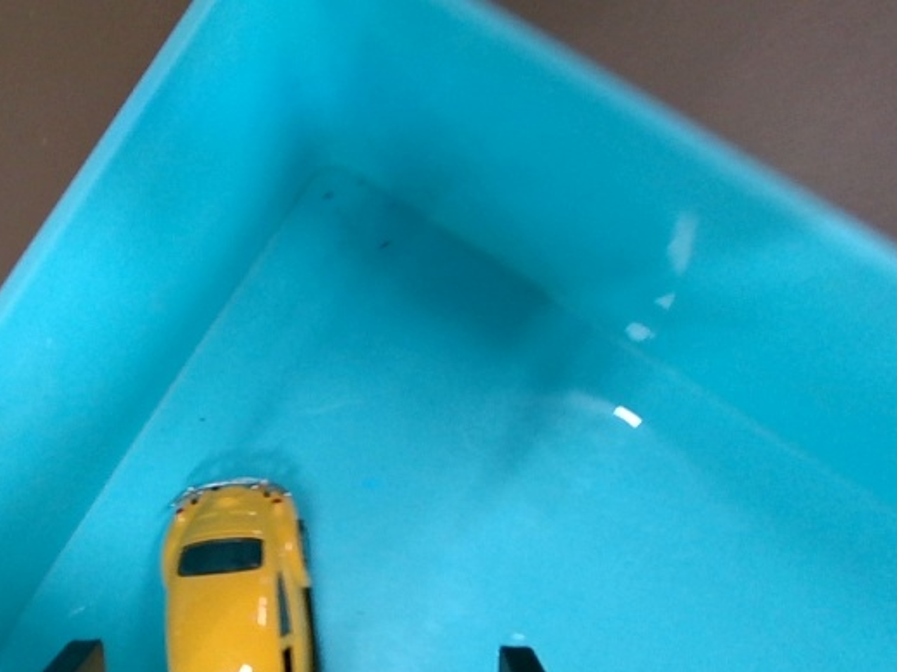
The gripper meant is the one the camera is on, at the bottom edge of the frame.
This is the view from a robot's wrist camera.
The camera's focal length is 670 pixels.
### Measured only along the gripper's pointing direction, how far away from the fingertips is the turquoise bin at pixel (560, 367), in centimetres?
7.0

### Measure the sideways offset of the turquoise bin from the jaws. Report lengths in centimetres.
right by 8.2

### Looking down from my wrist, is the yellow beetle car off to my left? Yes or no?
yes

### how far ahead along the gripper direction is the yellow beetle car
Report lengths in centimetres.
2.9

